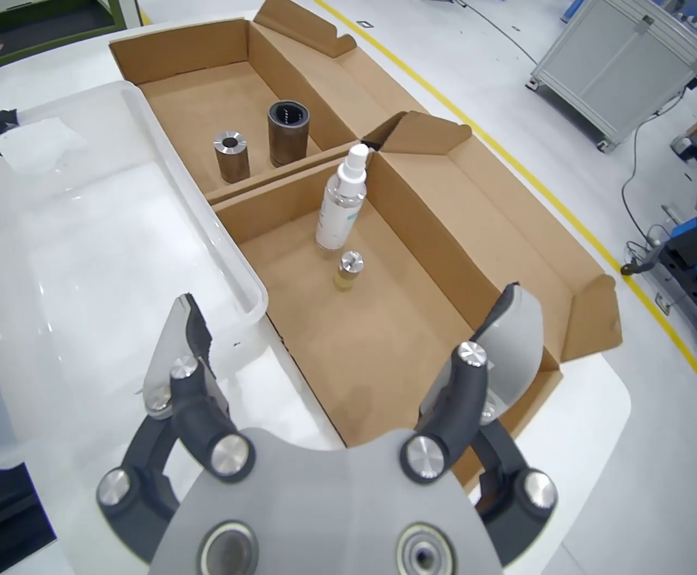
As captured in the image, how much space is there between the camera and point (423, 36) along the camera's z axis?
88.18 inches

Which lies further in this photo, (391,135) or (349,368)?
(391,135)

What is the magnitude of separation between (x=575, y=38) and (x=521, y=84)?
528 millimetres

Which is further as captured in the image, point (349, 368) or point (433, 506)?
point (349, 368)

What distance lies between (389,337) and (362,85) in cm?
52.1

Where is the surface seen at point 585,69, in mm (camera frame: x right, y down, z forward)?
(2095, -1769, 1947)

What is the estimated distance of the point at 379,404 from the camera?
0.896ft

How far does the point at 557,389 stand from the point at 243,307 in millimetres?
416

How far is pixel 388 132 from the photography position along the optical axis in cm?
33.0

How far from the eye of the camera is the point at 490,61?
94.70 inches

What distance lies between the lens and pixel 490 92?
204.1cm

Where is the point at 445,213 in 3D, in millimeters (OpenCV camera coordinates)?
(130, -79, 320)

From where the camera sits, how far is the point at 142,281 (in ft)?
0.920

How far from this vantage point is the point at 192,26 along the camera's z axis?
1.204ft

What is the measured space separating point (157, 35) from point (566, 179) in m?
2.310

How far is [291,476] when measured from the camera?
2.15 inches

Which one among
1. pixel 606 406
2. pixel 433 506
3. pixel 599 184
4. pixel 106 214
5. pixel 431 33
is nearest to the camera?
pixel 433 506

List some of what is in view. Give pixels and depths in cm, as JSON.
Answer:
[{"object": "bottle", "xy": [340, 202], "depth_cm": 25.3}]
